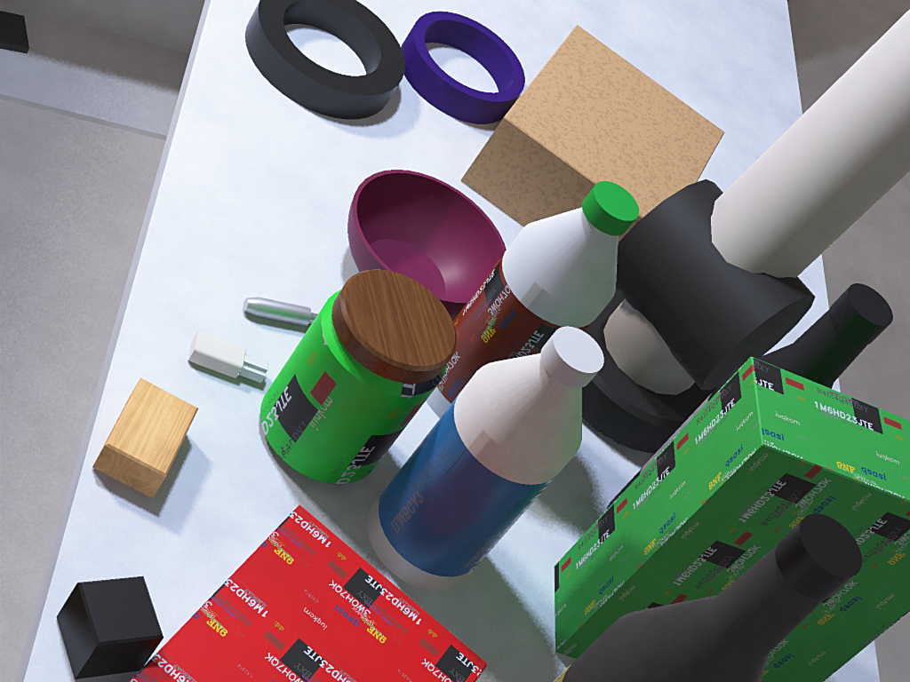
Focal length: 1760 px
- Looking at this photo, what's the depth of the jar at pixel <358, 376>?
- 93.9 cm
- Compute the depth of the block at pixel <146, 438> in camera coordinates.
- 93.5 cm
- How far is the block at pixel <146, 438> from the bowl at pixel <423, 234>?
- 30.3 cm
